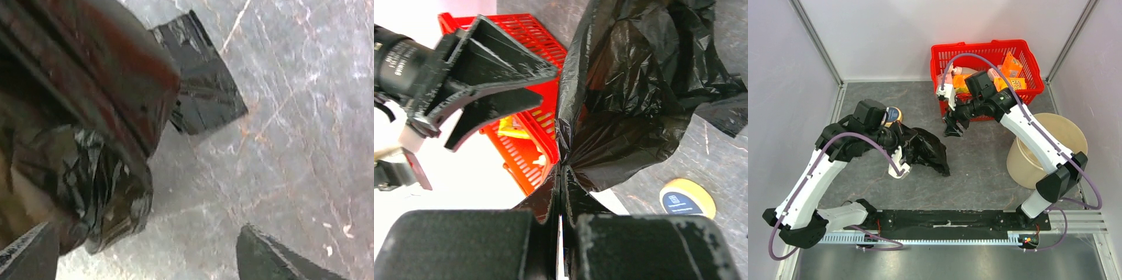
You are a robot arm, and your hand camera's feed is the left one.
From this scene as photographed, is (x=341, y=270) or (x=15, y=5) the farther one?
(x=341, y=270)

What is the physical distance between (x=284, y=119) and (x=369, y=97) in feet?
0.261

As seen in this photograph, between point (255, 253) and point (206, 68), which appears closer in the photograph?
point (255, 253)

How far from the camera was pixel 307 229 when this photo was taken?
40.2cm

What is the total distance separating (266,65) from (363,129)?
0.107 metres

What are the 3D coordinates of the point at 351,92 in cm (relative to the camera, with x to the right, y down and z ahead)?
(15.2, -4.3, 41.8)

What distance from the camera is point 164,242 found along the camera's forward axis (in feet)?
1.321

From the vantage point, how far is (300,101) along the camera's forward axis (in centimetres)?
41.8

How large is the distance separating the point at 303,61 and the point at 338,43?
0.037 metres

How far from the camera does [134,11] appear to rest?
1.423ft

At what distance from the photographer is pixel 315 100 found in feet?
1.372

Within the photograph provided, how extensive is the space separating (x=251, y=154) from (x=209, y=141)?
41 mm

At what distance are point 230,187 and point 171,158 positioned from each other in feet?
0.205

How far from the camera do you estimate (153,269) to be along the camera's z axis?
15.72 inches

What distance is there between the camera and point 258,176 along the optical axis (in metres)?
0.410

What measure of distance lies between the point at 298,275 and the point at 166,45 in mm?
352

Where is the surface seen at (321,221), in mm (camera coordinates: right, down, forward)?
(124, 76, 402)

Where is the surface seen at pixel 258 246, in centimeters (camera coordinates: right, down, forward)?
(2.0, 3.0, 12.2)

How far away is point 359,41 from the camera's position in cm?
42.5

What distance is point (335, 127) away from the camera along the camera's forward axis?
414mm
